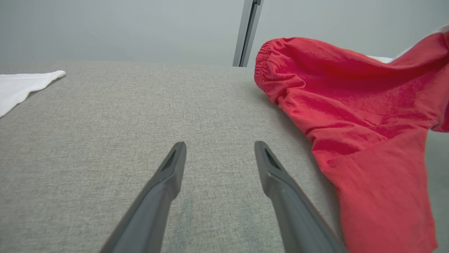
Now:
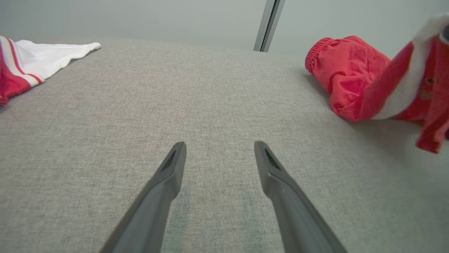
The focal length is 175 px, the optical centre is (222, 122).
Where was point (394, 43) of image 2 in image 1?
[368, 48]
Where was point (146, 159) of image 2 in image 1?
[102, 210]
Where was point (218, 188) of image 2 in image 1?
[183, 238]
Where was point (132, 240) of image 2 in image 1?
on the gripper
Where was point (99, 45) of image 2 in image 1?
[63, 72]
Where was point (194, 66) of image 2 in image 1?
[165, 90]
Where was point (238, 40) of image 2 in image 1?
[217, 54]
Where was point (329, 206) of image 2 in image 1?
hidden
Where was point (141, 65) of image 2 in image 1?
[107, 94]
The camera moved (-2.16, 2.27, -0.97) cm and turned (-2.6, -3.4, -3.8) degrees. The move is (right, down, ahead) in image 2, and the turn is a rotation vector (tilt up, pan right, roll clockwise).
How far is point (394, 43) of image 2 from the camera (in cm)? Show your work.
Same point in image 1: (368, 48)
Lens distortion: too large to triangulate
Estimated depth ≈ 68.4 cm
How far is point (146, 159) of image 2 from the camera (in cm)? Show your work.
Same point in image 1: (102, 210)
Lens distortion: small
With the camera's turn undone = (102, 210) rotated by (2.6, 3.4, 3.8) degrees = (114, 190)
Shift in x = 114 − 146 = -32 px
Pixels from centre = 114 − 222 = -108 px
Depth = (focal length × move right − pixels from centre × move ahead) / shift = (175 × (-2.16) − (-108) × (-0.97)) / (-32) = (-378 − 104.76) / (-32) = -482.76 / (-32) = 15.1 cm
